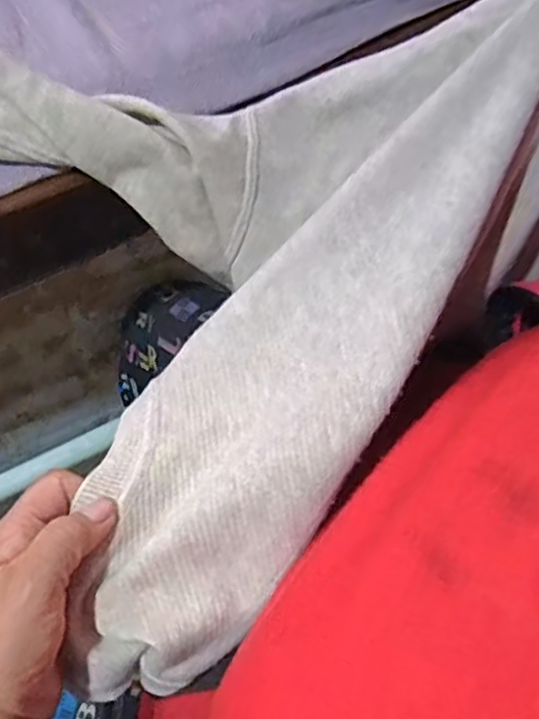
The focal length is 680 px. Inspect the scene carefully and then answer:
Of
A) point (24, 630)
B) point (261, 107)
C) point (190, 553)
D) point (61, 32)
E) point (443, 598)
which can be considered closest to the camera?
point (443, 598)

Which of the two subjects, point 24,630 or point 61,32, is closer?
point 24,630

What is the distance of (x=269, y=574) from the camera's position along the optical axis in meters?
0.33

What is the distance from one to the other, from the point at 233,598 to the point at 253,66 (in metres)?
0.37

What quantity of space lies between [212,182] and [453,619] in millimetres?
293

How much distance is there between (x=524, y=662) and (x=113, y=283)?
1.815 feet

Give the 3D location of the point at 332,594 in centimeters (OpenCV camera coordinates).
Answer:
(2.2, 8.6, 25.0)

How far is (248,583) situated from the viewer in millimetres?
329

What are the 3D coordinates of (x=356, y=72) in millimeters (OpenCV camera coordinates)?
(49, -168, 410)

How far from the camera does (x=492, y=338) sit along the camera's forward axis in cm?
45.6

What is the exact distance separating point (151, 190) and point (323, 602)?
29.3cm

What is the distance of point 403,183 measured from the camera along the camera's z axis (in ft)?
1.20

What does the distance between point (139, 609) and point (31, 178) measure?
29.1 centimetres

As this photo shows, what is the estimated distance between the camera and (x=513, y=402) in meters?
0.29

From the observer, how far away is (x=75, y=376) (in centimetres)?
77.4

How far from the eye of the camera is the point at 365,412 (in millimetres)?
335

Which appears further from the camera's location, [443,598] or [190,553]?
[190,553]

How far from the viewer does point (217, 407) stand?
0.37 m

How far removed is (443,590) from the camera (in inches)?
9.20

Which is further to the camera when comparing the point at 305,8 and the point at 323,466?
the point at 305,8

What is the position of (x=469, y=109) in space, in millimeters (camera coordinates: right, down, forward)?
(97, -124, 356)

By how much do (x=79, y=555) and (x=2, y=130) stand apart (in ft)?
0.93

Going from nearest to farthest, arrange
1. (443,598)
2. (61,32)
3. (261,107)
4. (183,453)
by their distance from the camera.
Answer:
(443,598), (183,453), (261,107), (61,32)
